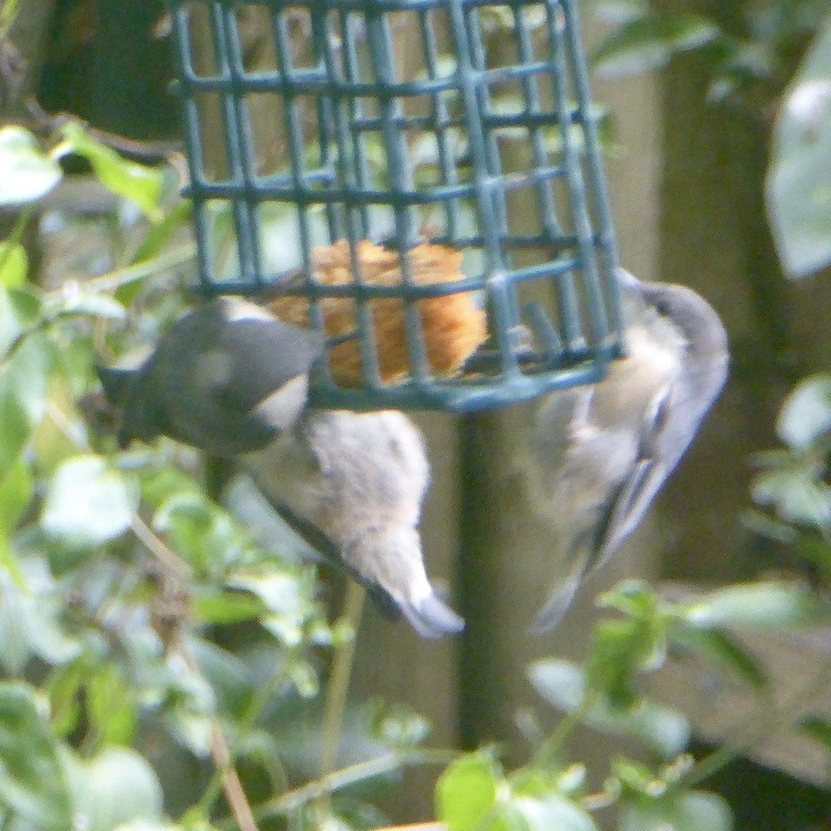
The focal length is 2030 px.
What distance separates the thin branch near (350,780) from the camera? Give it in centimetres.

61.2 centimetres

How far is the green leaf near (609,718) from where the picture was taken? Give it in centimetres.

57.3 centimetres

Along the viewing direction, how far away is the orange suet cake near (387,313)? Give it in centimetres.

51.4 centimetres

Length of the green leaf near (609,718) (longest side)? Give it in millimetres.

51 millimetres

